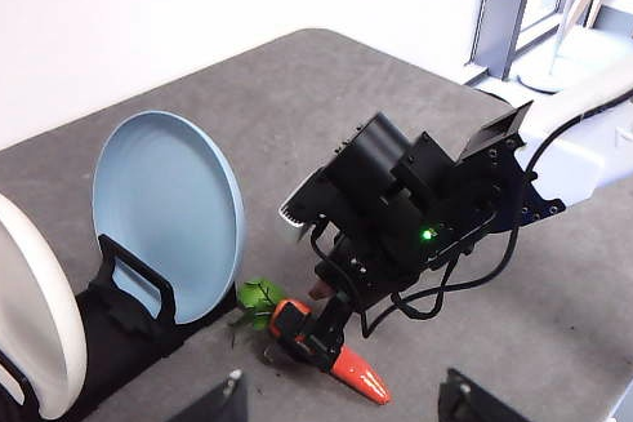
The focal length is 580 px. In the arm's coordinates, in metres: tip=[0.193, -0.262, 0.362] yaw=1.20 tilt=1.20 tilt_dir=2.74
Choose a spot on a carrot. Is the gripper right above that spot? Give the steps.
Carrot: pixel (357, 373)
Going straight down, the gripper lands: below the picture
Error right in the picture ~ 0.030 m
Error up in the picture ~ 0.268 m
Picture right, in the arm's axes = (cos(yaw), sin(yaw)) = (cos(1.20), sin(1.20)) = (0.362, 0.932)
Picture up, in the arm's axes = (-sin(yaw), cos(yaw)) = (-0.932, 0.362)
Move = error right * picture right + error up * picture up = 0.030 * (0.362, 0.932) + 0.268 * (-0.932, 0.362) = (-0.239, 0.125) m
Target = tip + move = (0.193, -0.262) + (-0.239, 0.125) = (-0.046, -0.137) m
Length of the move = sqrt((-0.239)**2 + 0.125**2) = 0.270 m
Lined up (within 0.02 m)? 0.270 >= 0.02, so no
